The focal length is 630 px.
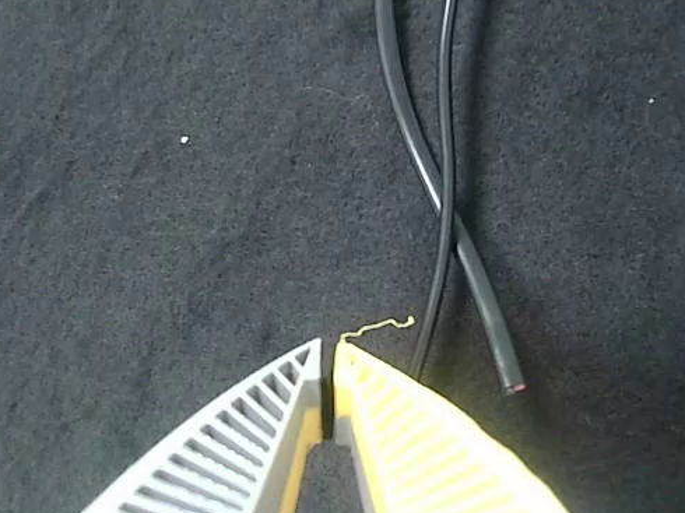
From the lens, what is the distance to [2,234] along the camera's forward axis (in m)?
0.194

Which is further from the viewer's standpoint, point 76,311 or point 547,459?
point 76,311

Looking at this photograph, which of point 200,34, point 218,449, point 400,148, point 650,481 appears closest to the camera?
point 218,449

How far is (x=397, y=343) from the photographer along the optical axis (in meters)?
0.155

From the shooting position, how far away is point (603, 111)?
5.66 inches

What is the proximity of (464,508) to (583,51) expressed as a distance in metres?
0.109

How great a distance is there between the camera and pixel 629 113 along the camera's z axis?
0.465 ft

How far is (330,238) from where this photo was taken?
6.41 inches

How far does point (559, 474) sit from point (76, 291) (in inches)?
5.40

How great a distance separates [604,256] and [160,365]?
0.117 m

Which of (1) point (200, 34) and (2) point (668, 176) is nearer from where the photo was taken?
(2) point (668, 176)

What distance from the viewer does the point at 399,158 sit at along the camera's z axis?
0.522 feet

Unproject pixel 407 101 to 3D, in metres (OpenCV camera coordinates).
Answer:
(0.016, -0.039, 0.158)

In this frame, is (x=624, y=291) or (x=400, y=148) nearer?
(x=624, y=291)

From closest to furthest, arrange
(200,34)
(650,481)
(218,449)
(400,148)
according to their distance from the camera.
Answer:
(218,449)
(650,481)
(400,148)
(200,34)

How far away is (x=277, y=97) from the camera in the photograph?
17.1 cm

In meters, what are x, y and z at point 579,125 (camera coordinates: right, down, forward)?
(0.054, -0.030, 0.145)

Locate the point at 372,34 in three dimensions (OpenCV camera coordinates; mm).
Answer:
(8, -57, 164)

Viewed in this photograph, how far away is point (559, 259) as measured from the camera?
144 mm

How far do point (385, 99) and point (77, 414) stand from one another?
121mm

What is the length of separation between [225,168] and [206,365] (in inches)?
2.09

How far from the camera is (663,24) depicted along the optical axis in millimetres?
141

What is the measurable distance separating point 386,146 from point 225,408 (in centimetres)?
8.1
